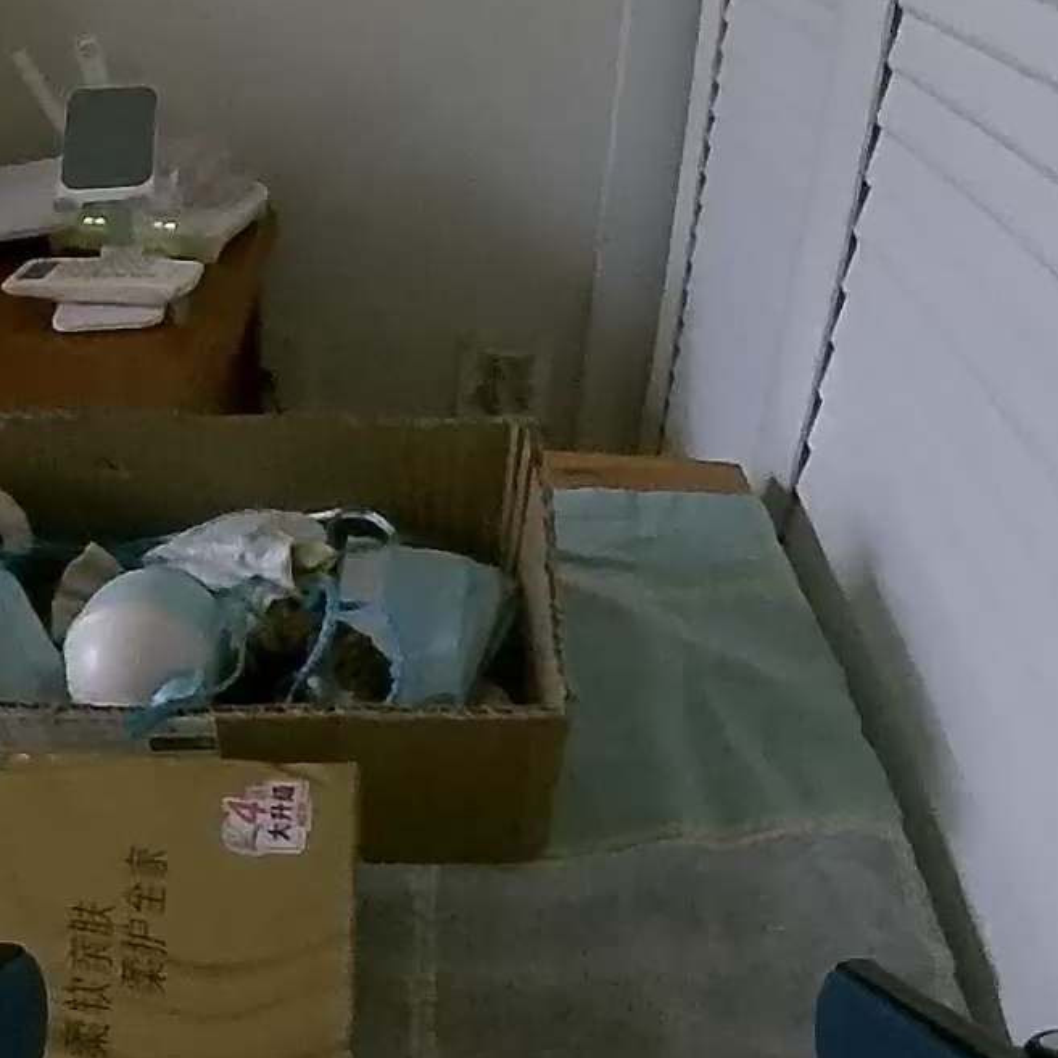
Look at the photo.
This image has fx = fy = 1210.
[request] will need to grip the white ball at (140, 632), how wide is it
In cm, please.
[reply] Roughly 4.5 centimetres.
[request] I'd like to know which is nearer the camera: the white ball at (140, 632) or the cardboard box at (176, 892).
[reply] The cardboard box.
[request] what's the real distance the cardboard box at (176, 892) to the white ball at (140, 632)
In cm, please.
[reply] Roughly 8.4 centimetres.
